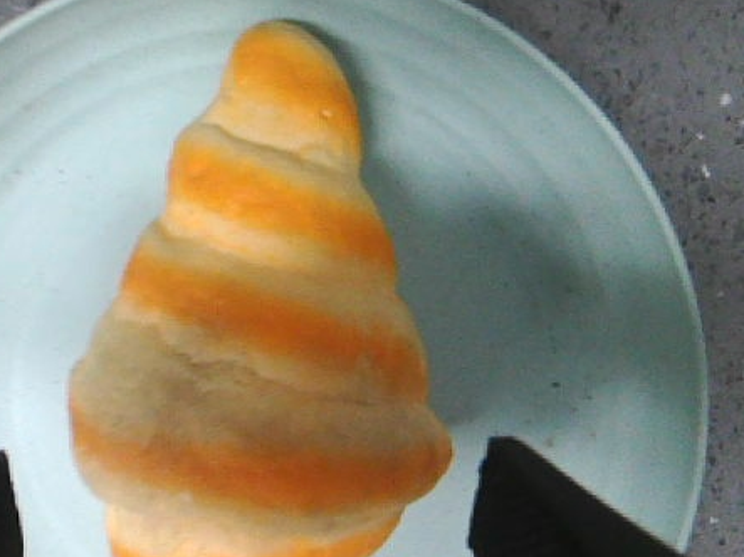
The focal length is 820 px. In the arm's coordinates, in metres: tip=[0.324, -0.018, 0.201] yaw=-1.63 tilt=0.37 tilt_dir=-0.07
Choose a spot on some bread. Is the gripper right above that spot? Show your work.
Bread: pixel (256, 432)
Where the gripper would land: (255, 450)
Gap right in the picture ≈ 0.000 m
Gap up in the picture ≈ 0.004 m
Picture right, in the arm's axes = (cos(yaw), sin(yaw)) = (cos(-1.63), sin(-1.63)) = (-0.059, -0.998)
Picture up, in the arm's axes = (-sin(yaw), cos(yaw)) = (0.998, -0.059)
Move = gap right · picture right + gap up · picture up = 0.000 · (-0.059, -0.998) + 0.004 · (0.998, -0.059) = (0.004, 0.000) m
Goal = tip + move = (0.324, -0.018) + (0.004, 0.000) = (0.328, -0.018) m
Length of the move = √(0.004² + 0.000²) = 0.004 m
Lined up (within 0.02 m)? 0.004 < 0.02, so yes
